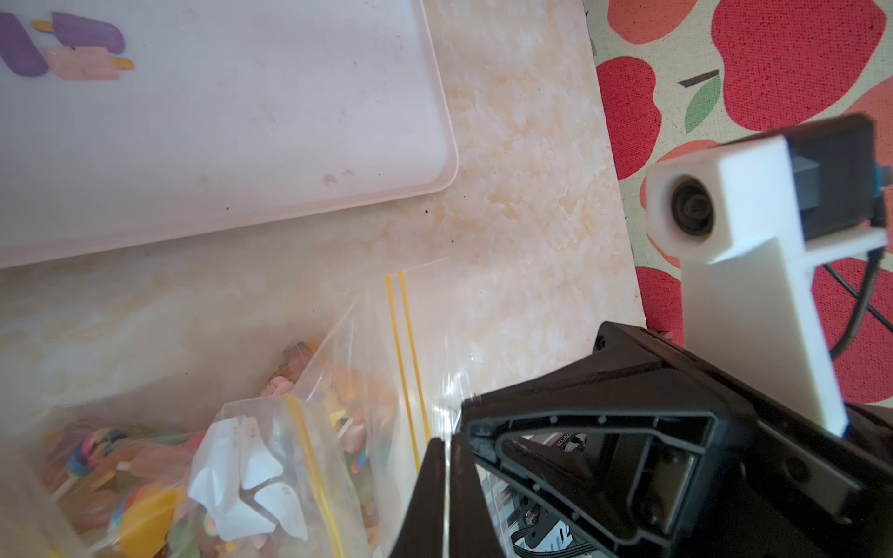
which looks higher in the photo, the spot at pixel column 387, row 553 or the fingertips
In the photo, the fingertips appear higher than the spot at pixel column 387, row 553.
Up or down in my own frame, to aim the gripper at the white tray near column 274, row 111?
In the gripper frame, pointing straight at the white tray near column 274, row 111 requires the gripper to move up.
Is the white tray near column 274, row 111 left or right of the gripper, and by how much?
The sideways correction needed to align the end effector with the white tray near column 274, row 111 is 121 mm to the left.
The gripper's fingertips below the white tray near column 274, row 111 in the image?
Yes.
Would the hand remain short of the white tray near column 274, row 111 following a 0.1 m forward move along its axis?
Yes
